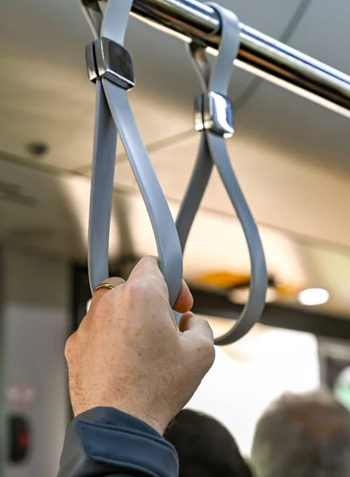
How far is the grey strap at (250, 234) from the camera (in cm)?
63.8
